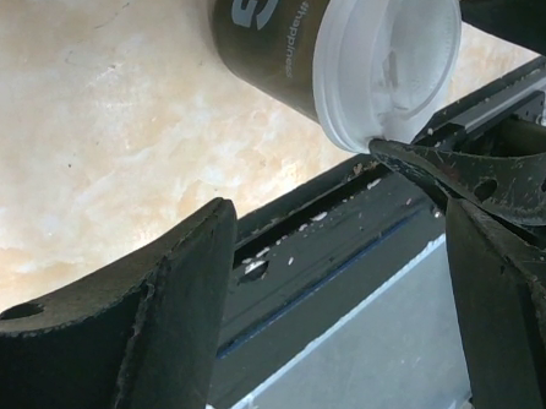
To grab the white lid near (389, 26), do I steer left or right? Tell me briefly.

Confirmed: right.

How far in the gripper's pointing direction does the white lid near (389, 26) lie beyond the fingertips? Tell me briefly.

8.8 cm or so.

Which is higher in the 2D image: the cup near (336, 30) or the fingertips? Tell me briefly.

In the 2D image, the cup near (336, 30) appears higher than the fingertips.

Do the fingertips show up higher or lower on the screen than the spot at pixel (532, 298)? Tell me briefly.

In the frame, the fingertips appear higher than the spot at pixel (532, 298).

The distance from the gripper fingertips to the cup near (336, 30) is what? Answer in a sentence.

The cup near (336, 30) is 8.2 cm away.

